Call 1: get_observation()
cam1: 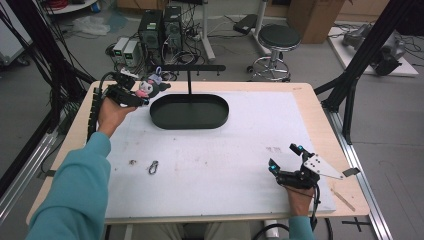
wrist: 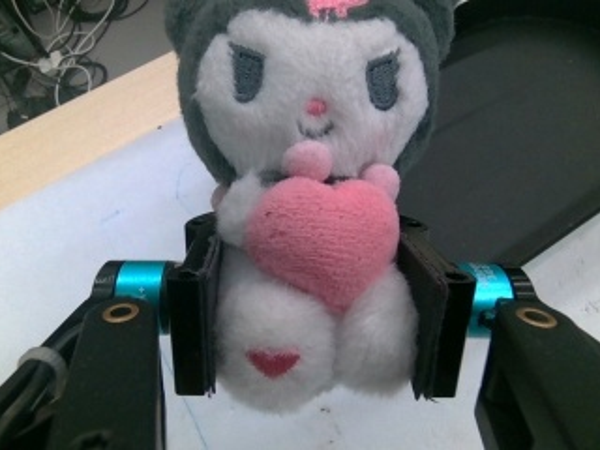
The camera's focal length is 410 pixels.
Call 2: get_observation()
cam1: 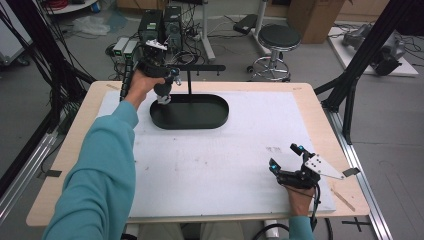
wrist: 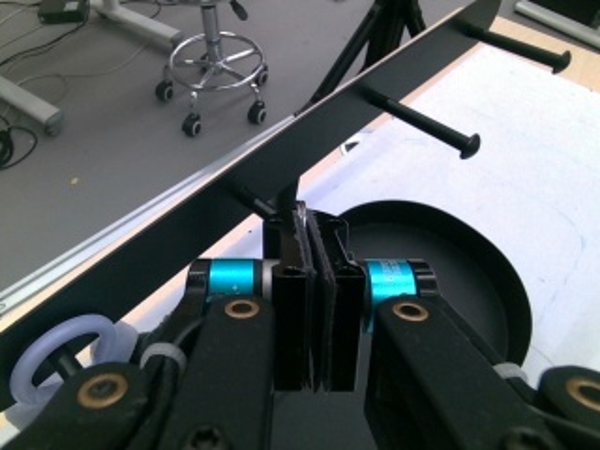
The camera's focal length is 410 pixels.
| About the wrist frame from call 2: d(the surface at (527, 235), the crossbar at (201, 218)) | 13 inches |
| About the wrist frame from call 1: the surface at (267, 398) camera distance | 3 inches |
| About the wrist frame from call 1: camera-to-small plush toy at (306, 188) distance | 3 inches |
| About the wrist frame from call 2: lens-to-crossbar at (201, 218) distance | 5 inches |
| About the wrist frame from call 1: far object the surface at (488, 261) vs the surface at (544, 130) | The surface at (544, 130) |
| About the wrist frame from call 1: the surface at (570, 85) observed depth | 11 inches |
